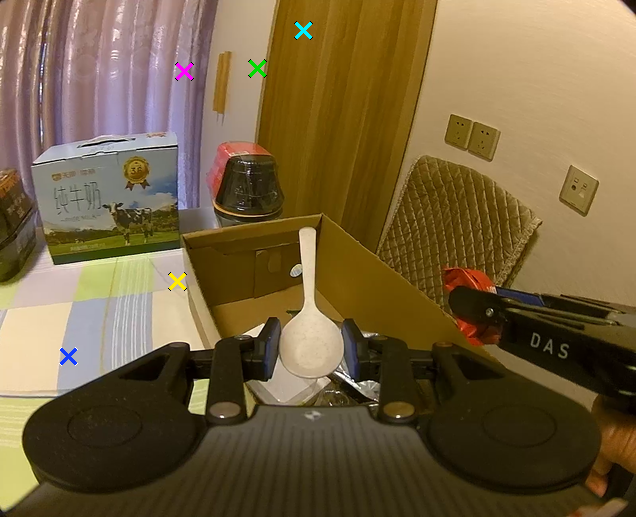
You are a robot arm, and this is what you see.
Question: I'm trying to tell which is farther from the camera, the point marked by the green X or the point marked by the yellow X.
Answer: the point marked by the green X

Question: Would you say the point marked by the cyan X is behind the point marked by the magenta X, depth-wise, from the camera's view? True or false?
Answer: false

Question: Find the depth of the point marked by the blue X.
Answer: 27.9 cm

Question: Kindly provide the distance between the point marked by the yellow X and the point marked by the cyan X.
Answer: 60.7 cm

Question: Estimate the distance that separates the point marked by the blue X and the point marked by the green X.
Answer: 70.2 cm

